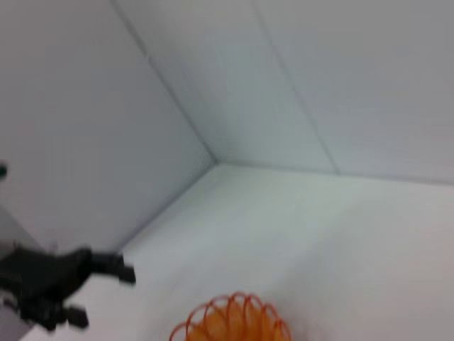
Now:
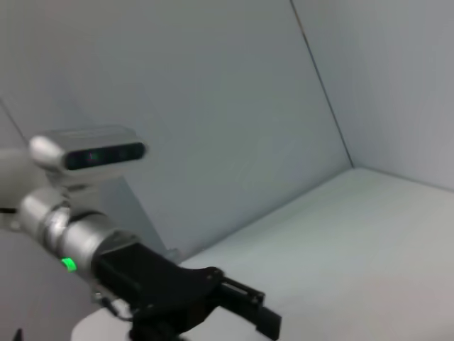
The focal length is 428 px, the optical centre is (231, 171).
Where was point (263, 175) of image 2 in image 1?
[142, 187]
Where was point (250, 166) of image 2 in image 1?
[128, 182]
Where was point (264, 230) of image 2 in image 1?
[152, 233]
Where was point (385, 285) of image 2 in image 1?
[244, 250]
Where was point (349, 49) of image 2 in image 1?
[187, 69]
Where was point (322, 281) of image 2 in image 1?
[200, 260]
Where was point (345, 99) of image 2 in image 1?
[196, 109]
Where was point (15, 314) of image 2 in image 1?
out of view
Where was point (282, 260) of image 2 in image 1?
[169, 253]
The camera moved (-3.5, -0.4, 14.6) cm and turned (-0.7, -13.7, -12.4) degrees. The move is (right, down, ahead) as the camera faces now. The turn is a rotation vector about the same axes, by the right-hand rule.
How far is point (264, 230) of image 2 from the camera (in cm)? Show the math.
Match in image 1: (152, 233)
Lens distortion: small
Without the rotation = (152, 233) rotated by (0.7, 13.7, 12.4) degrees = (244, 220)
Shift in x = 244 - 264 = -20 px
Pixels from centre = 244 - 231 = 13 px
Depth = (focal length * move right - pixels from centre * move ahead) / shift = (428 * (-3.5) - 13 * 14.6) / (-20) = (-1498 - 189.8) / (-20) = -1687.8 / (-20) = 84.4 cm
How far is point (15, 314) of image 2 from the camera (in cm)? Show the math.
Match in image 1: out of view, so can't triangulate
Depth ~ 129.2 cm
